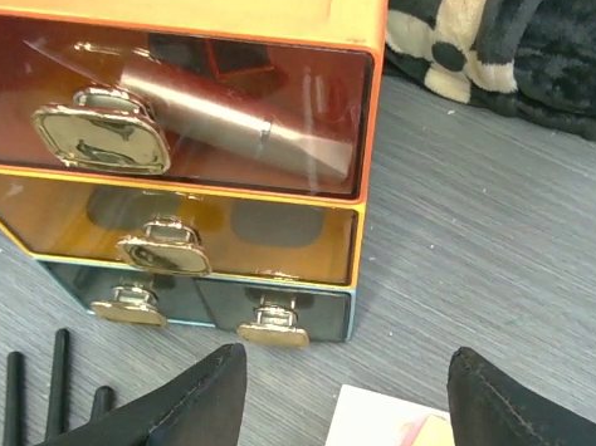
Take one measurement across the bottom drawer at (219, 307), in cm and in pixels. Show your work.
Actual size ≈ 15.8 cm
Edges: (69, 292), (351, 322)
Size in pixels = √((351 - 69)² + (322 - 292)²) = 284 px
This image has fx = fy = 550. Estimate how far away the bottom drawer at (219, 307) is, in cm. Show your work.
Distance from the camera = focal length · actual size / size in pixels = 550 · 15.8 / 284 = 30.6 cm
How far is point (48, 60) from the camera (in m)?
0.154
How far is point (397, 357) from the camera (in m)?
0.334
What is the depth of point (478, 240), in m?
0.373
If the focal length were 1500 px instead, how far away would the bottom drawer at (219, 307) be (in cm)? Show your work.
Distance from the camera = focal length · actual size / size in pixels = 1500 · 15.8 / 284 = 83.5 cm
